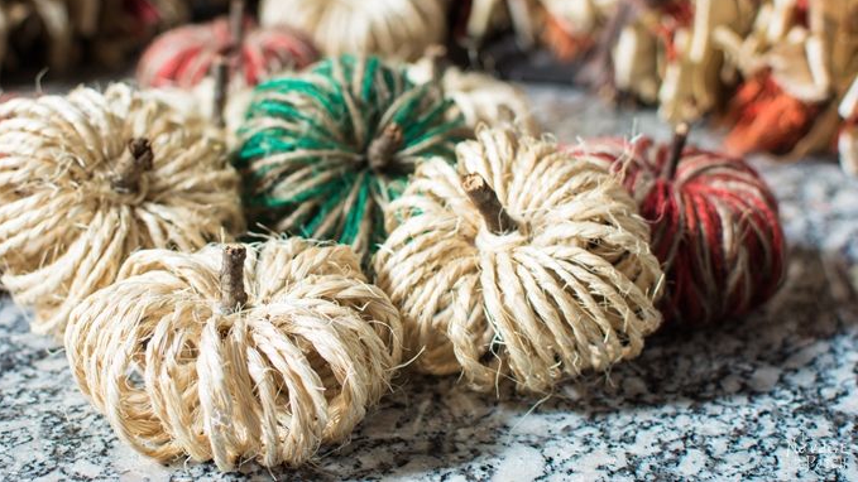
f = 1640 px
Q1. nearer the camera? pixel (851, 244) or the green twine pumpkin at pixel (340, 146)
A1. The green twine pumpkin at pixel (340, 146)

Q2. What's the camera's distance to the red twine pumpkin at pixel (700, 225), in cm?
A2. 42.7 cm

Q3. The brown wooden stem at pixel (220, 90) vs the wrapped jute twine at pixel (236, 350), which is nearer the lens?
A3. The wrapped jute twine

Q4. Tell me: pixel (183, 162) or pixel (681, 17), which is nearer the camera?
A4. Pixel (183, 162)

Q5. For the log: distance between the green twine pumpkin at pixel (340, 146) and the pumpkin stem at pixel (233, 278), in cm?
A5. 6.9 cm

